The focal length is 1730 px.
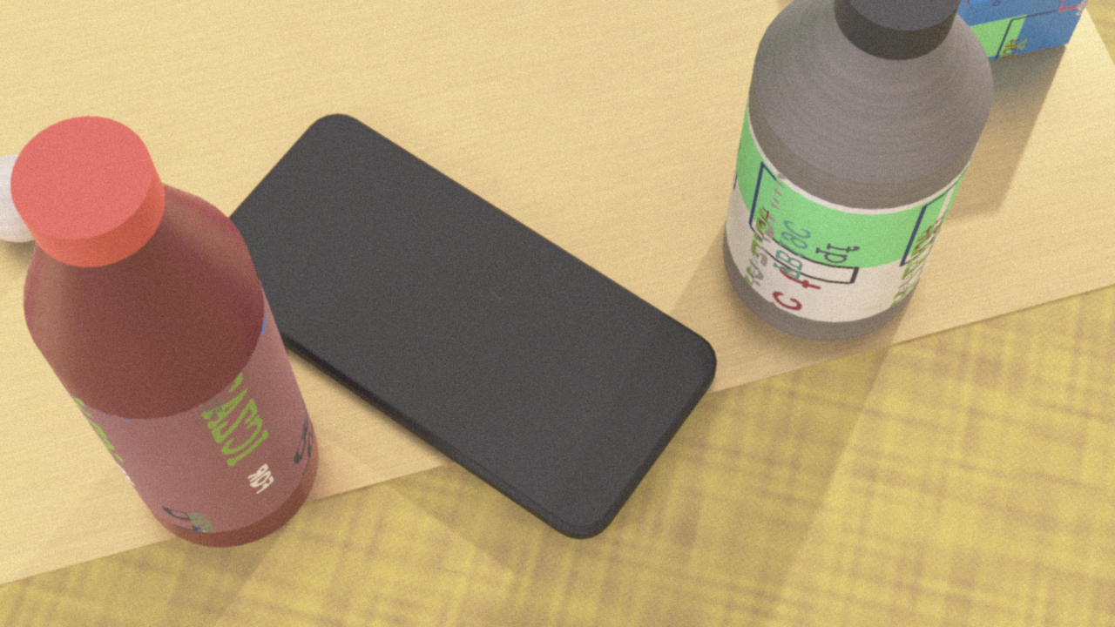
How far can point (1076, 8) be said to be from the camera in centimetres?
56.7

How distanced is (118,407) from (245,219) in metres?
0.15

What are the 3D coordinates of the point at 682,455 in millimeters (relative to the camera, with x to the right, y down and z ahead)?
(38, 43, 527)

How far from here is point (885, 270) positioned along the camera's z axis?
19.67 inches

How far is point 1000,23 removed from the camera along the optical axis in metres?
0.56

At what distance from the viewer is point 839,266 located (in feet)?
1.62

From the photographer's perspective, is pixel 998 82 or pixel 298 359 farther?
pixel 998 82

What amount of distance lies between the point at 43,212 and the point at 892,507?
273 mm

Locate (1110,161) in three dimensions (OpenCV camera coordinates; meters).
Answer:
(0.182, -0.050, 0.569)

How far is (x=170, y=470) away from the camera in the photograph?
0.45 meters

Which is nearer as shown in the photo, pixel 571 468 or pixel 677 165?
pixel 571 468

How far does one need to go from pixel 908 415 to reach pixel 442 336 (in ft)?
0.48

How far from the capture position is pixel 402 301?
1.770 feet

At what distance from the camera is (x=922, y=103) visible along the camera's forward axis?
43.9 cm

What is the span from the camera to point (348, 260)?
0.55 m

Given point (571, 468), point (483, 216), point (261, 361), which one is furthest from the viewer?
point (483, 216)

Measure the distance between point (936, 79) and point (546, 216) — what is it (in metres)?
0.16
